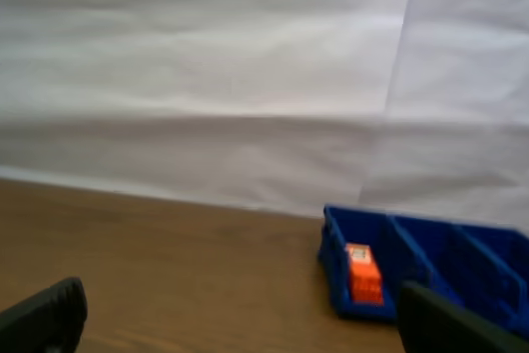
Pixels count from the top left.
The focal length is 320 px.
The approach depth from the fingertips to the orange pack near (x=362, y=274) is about 25.1 cm.
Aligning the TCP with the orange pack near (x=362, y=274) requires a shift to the right.
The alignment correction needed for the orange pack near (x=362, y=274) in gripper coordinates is 14.6 cm to the right and 21.4 cm down.
